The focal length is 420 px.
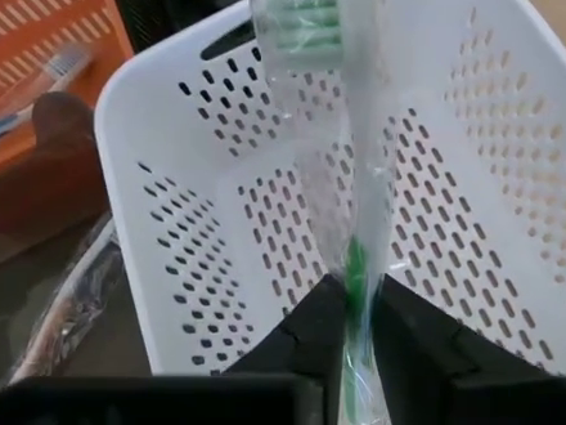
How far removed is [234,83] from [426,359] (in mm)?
145

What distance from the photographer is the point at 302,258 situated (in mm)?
201

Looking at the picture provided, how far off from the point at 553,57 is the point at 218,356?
0.148 meters

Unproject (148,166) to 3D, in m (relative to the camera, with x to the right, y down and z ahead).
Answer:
(-0.051, -0.017, 0.164)

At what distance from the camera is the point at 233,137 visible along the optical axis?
204mm

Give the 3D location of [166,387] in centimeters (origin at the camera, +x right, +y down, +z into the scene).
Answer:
(-1.0, 1.4, 3.5)

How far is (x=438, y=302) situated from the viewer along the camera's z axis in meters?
0.178

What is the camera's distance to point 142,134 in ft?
0.544

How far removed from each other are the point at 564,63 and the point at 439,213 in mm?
85

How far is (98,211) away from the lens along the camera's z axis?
24.2cm

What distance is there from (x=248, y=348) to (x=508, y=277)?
0.383 ft

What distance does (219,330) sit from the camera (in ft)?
0.525

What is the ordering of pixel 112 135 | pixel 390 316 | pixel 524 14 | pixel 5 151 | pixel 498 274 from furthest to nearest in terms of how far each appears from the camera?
pixel 5 151
pixel 498 274
pixel 112 135
pixel 524 14
pixel 390 316

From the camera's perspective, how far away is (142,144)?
165mm

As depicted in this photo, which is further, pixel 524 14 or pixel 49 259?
pixel 49 259

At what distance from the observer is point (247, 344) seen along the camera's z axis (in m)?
0.179

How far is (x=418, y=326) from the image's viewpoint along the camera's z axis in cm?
7.2

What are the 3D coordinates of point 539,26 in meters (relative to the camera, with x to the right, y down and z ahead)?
(0.079, -0.057, 0.122)

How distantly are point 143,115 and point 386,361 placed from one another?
13.0 cm

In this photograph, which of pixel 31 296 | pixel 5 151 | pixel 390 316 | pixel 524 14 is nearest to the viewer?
pixel 390 316

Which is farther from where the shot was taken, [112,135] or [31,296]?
[31,296]

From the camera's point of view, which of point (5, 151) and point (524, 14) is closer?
point (524, 14)

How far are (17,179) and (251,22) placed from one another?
13.7 cm
